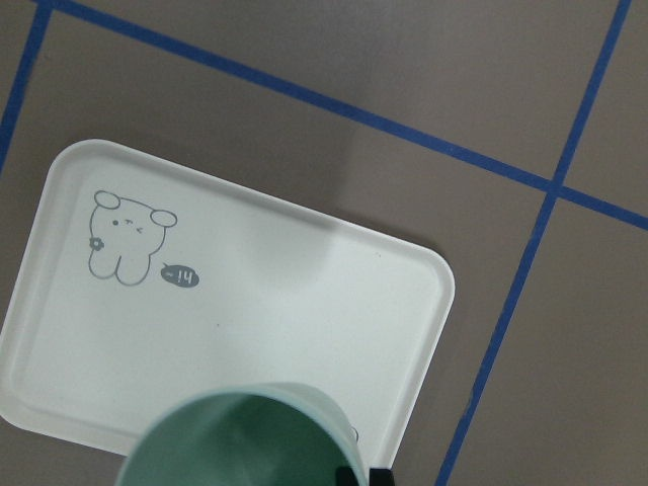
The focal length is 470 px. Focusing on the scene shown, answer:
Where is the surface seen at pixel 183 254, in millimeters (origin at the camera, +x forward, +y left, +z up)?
(349, 105, -10)

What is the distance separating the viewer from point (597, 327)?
0.400 metres

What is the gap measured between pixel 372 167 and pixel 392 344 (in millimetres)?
143

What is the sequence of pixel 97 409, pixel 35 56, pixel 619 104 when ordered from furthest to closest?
1. pixel 619 104
2. pixel 97 409
3. pixel 35 56

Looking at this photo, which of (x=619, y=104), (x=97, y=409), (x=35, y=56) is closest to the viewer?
(x=35, y=56)

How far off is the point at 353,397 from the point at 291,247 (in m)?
0.133

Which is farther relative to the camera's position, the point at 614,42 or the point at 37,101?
the point at 614,42

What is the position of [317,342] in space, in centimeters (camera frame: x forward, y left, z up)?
(37.0, 0.5, -8.0)

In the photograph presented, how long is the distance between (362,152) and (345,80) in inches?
2.15

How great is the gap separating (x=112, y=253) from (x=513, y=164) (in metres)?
0.316

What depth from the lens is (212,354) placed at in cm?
36.1

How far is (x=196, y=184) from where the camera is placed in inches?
13.54

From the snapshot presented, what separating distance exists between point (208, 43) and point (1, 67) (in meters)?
0.143

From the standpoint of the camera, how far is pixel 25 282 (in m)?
0.333

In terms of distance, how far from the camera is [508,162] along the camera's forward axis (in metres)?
0.373

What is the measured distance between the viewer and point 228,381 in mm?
365

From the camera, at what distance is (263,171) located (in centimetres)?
35.2

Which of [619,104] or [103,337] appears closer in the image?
[103,337]

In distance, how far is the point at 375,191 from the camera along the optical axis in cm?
36.4

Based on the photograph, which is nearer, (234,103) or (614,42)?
(234,103)

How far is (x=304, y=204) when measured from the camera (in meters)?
0.358

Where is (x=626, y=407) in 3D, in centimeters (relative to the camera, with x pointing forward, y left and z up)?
(41.3, -26.8, -14.8)

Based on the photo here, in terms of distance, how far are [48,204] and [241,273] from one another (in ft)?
0.471
